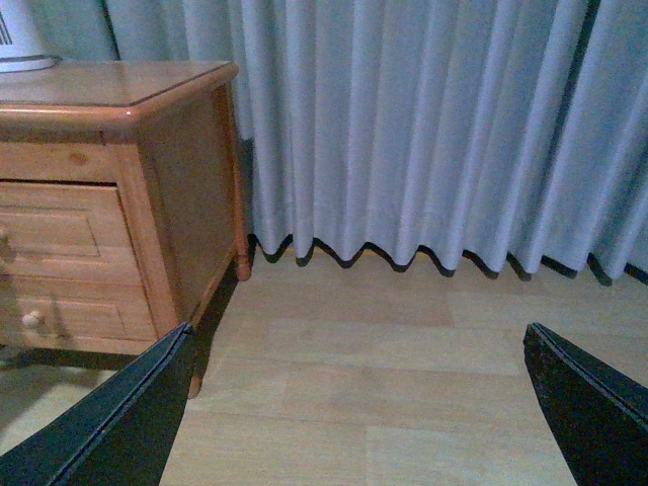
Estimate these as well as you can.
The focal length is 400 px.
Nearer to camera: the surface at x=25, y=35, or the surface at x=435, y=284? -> the surface at x=25, y=35
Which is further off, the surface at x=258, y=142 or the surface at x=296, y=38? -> the surface at x=258, y=142
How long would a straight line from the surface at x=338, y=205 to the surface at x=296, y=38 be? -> 38.5 centimeters
